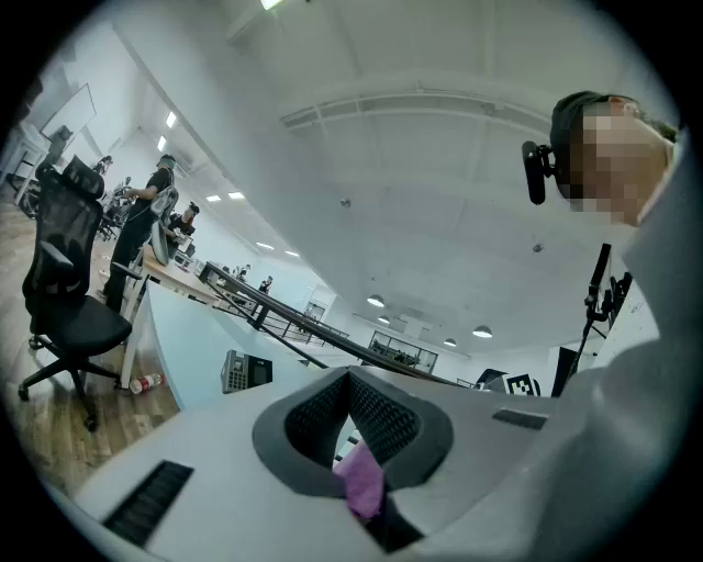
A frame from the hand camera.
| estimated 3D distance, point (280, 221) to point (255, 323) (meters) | 2.3 |
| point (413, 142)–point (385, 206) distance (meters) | 1.3 |
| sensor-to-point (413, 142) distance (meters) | 1.9 |
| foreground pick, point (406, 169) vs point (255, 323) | point (255, 323) |
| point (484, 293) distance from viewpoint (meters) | 3.8 |
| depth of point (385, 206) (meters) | 3.1 |
